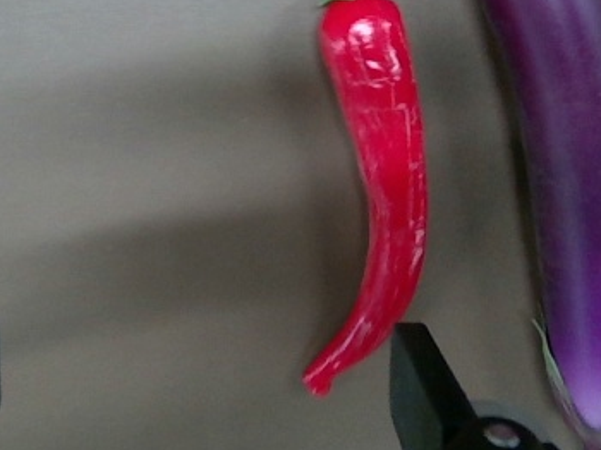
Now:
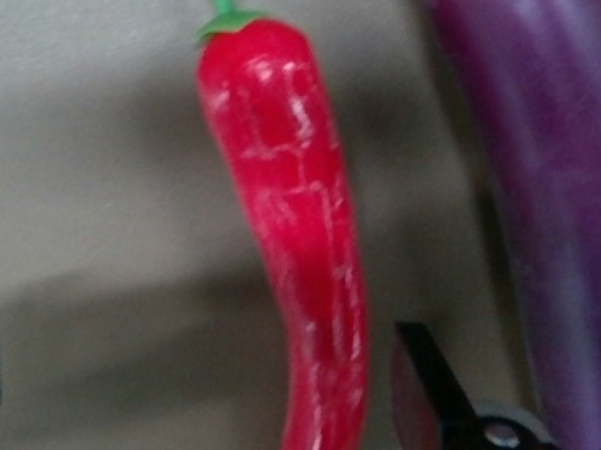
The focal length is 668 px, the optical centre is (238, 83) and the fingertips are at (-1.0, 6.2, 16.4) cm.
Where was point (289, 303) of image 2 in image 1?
[375, 188]
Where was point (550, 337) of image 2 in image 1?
[552, 218]
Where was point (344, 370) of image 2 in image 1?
[411, 234]
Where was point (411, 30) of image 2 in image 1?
[466, 3]
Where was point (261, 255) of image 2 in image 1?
[359, 155]
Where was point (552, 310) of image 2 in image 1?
[555, 199]
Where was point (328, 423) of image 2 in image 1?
[395, 274]
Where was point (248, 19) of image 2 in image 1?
out of view
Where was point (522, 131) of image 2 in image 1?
[543, 75]
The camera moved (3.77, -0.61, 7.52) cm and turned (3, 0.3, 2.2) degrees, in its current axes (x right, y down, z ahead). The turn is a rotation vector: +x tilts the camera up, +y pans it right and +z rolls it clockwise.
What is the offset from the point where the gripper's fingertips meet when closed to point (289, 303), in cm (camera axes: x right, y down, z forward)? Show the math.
In image 1: (375, 188)
Lens distortion: small
Without the rotation = (375, 188) rotated by (-3, -0.3, -2.2) degrees = (377, 219)
Shift in x = 377 - 289 = 88 px
Pixels from centre = 377 - 238 = 139 px
Depth = (focal length × move right - pixels from centre × move ahead) / shift = (668 × 3.77 - 139 × 7.52) / 88 = (2518.36 - 1045.28) / 88 = 1473.08 / 88 = 16.7 cm
Right of the camera = (x - centre x) × depth / focal length = (289 - 238) × 16.7 / 668 = 1.3 cm
Down from the camera = (y - centre y) × depth / focal length = (303 - 83) × 16.7 / 668 = 5.5 cm
Offset = (right, down, depth) - fingertips = (1.3, 5.5, 16.7) - (-1.0, 6.2, 16.4) = (2.3, -0.7, 0.3) cm
Would closing now pinch that exact spot? maybe
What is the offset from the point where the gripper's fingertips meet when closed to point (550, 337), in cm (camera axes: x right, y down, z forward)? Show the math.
In image 1: (552, 218)
Lens distortion: small
Without the rotation = (552, 218) rotated by (-3, -0.3, -2.2) degrees = (557, 242)
Shift in y = 242 - 337 = -95 px
Pixels from centre = 242 - 83 = 159 px
Depth = (focal length × move down - pixels from centre × move ahead) / shift = (668 × (-0.61) - 159 × 7.52) / (-95) = (-407.48 - 1195.68) / (-95) = -1603.16 / (-95) = 16.9 cm
Right of the camera = (x - centre x) × depth / focal length = (550 - 238) × 16.9 / 668 = 7.9 cm
Down from the camera = (y - centre y) × depth / focal length = (337 - 83) × 16.9 / 668 = 6.4 cm
Offset = (right, down, depth) - fingertips = (7.9, 6.4, 16.9) - (-1.0, 6.2, 16.4) = (8.9, 0.2, 0.5) cm
Would closing now pinch that exact spot? no
